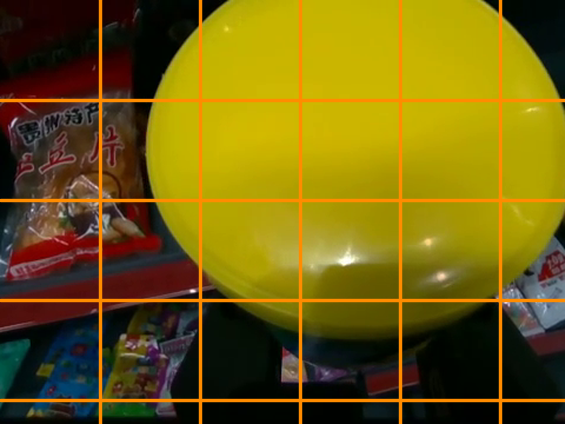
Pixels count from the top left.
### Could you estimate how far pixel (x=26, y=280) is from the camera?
Approximately 17.6 inches.

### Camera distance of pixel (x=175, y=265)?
Roughly 16.1 inches.

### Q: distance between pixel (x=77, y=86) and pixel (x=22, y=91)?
Straight line: 2.6 inches.

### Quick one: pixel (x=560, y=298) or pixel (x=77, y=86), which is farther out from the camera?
Pixel (x=560, y=298) lies farther out.

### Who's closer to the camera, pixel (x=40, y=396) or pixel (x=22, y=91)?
Should be pixel (x=22, y=91).

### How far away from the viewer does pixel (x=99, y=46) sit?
Depth: 20.6 inches.

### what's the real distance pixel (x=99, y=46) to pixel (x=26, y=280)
About 12.0 inches apart.

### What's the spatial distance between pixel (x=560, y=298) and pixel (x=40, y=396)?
About 39.7 inches, straight-line.

